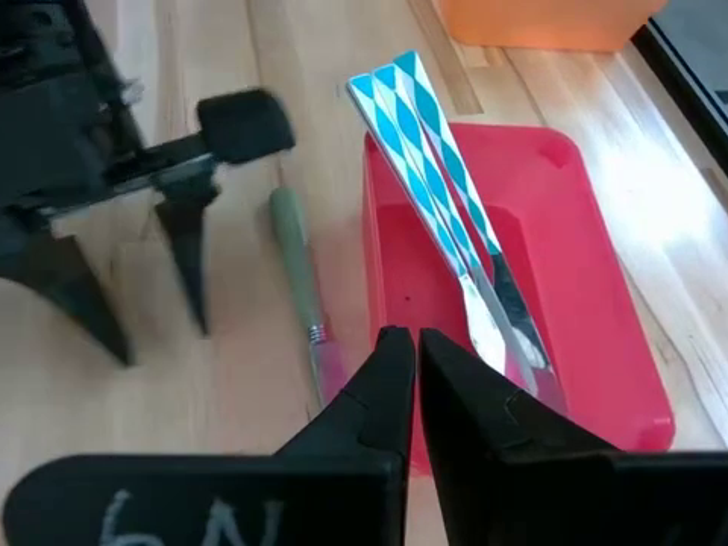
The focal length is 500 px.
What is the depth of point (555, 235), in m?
0.301
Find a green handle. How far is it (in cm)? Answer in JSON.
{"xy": [284, 202], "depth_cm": 31.5}
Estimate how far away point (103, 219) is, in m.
0.290
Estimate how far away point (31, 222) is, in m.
0.210
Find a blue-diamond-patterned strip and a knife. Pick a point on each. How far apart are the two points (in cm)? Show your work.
Blue-diamond-patterned strip: at (405, 61), depth ≈ 26.8 cm
Knife: at (328, 370), depth ≈ 26.7 cm
Gap in the image plane ≈ 17.3 cm
Depth gap = 26.8 - 26.7 = 0.1 cm
Straight-line distance = √(gap in the image plane² + depth gap²) = √(17.3² + 0.1²) = 17.3 cm
